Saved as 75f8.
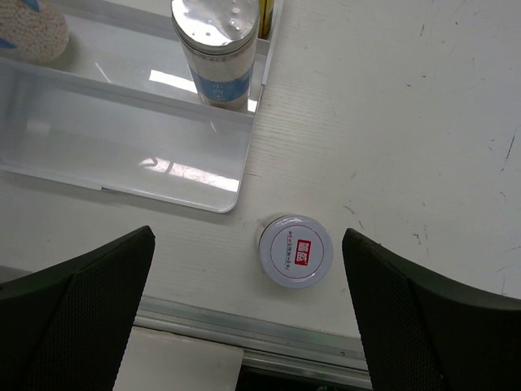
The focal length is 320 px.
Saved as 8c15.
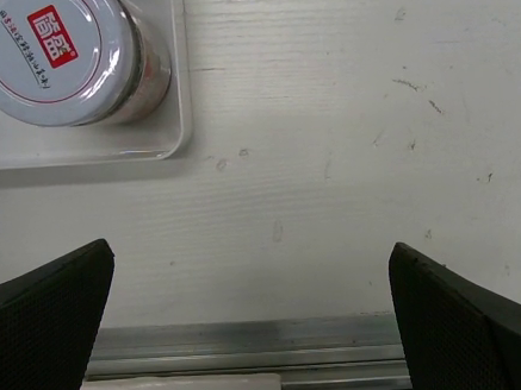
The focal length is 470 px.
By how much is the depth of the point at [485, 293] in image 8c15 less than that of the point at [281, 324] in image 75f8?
25.8 cm

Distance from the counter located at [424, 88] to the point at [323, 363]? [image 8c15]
~18.4 cm

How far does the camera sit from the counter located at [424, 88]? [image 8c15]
~27.1 cm

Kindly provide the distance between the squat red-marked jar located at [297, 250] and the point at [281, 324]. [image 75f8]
~13.7 cm

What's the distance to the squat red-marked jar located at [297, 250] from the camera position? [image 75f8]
~26.4 cm

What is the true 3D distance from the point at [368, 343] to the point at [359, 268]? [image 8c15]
~5.3 cm

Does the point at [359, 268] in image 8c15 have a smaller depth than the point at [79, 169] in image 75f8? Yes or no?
Yes

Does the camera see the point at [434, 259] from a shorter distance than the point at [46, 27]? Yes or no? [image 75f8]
No

